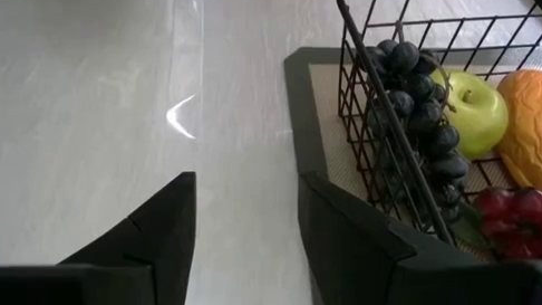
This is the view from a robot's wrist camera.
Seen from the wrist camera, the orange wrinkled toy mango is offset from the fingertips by twenty-one centimetres right.
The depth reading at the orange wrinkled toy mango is twenty-five centimetres.
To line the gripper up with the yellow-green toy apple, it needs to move seventeen centimetres right.
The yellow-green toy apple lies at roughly twenty-five centimetres from the camera.
